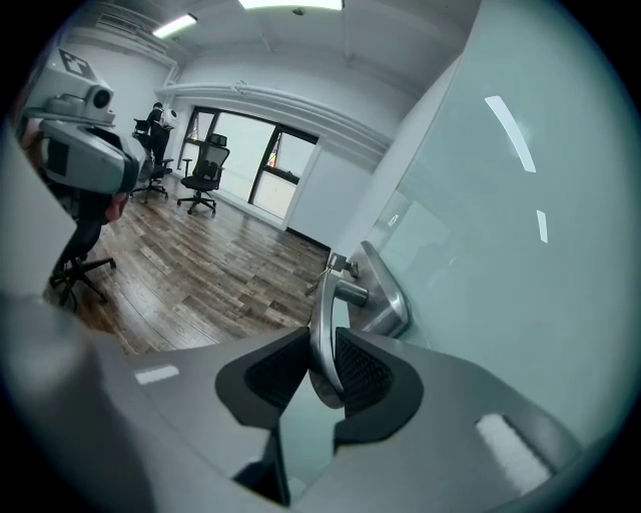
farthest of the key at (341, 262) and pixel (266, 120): Pixel (266, 120).
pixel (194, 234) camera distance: 1.51 m.
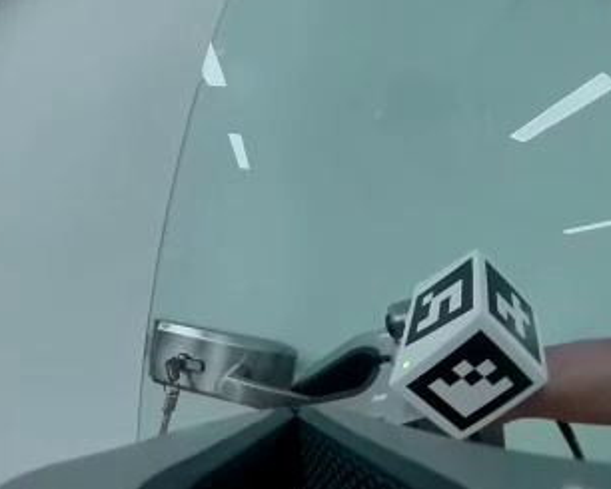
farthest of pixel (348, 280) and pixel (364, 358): Pixel (348, 280).
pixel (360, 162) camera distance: 0.34 m.
